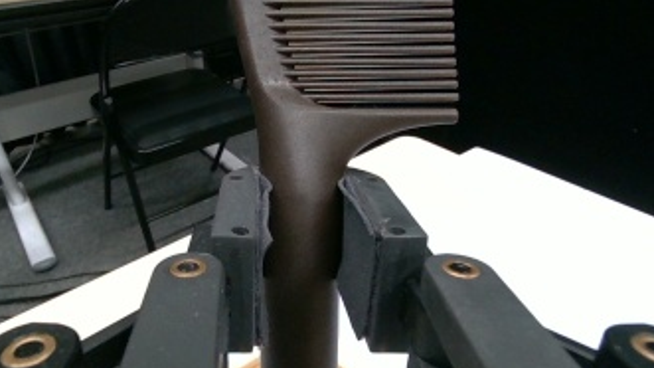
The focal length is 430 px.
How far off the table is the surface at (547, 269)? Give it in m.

Roughly 0.000 m

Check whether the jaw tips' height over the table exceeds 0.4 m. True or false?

False

